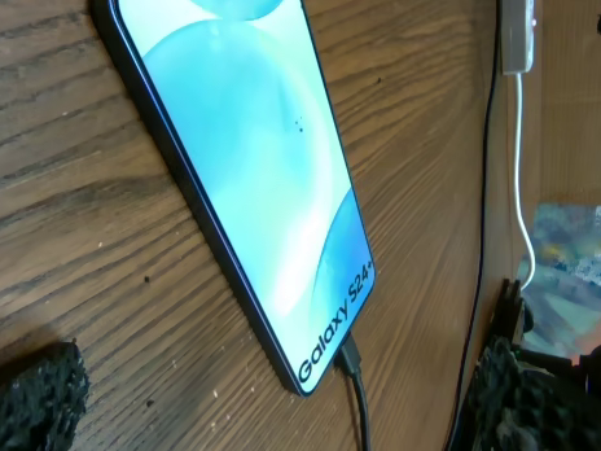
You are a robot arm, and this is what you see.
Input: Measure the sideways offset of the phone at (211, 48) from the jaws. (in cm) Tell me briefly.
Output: 1.9 cm to the left, approximately.
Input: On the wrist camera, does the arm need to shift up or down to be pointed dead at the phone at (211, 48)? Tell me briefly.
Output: Up, as the camera sees it.
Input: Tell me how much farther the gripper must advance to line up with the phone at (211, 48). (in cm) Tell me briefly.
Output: Looks like 5.2 cm.
